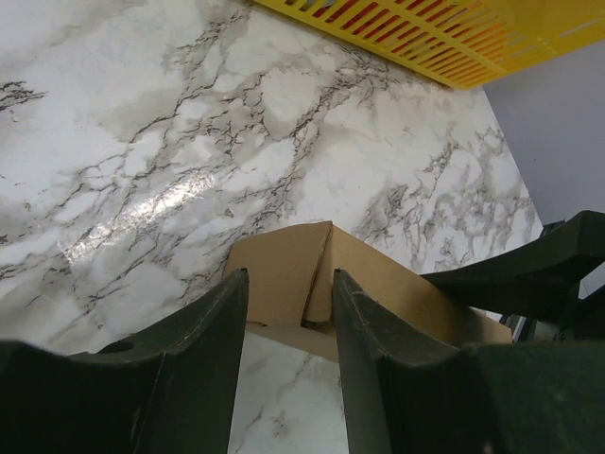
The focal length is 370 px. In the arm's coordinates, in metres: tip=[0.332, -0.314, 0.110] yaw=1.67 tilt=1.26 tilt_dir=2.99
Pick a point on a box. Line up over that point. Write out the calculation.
Box: at (290, 262)
Spot straight below the gripper: (197, 300)
Error right in the picture ≈ 0.014 m
Error up in the picture ≈ 0.012 m
Picture right, in the arm's axes = (cos(yaw), sin(yaw)) = (cos(1.67), sin(1.67)) = (-0.099, 0.995)
Picture up, in the arm's axes = (-sin(yaw), cos(yaw)) = (-0.995, -0.099)
Move = error right × picture right + error up × picture up = 0.014 × (-0.099, 0.995) + 0.012 × (-0.995, -0.099) = (-0.013, 0.013) m
Target = tip + move = (0.332, -0.314) + (-0.013, 0.013) = (0.319, -0.301) m
Distance to move = √((-0.013)² + 0.013²) = 0.018 m
Lined up already (within 0.02 m)? 0.018 < 0.02, so yes
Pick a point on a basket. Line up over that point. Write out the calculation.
Basket: at (465, 44)
Spot straight below the gripper: (197, 300)
Error right in the picture ≈ 0.224 m
Error up in the picture ≈ 0.260 m
Picture right, in the arm's axes = (cos(yaw), sin(yaw)) = (cos(1.67), sin(1.67)) = (-0.099, 0.995)
Picture up, in the arm's axes = (-sin(yaw), cos(yaw)) = (-0.995, -0.099)
Move = error right × picture right + error up × picture up = 0.224 × (-0.099, 0.995) + 0.260 × (-0.995, -0.099) = (-0.281, 0.197) m
Target = tip + move = (0.332, -0.314) + (-0.281, 0.197) = (0.051, -0.117) m
Distance to move = √((-0.281)² + 0.197²) = 0.343 m
Lined up already (within 0.02 m)? 0.343 ≥ 0.02, so no
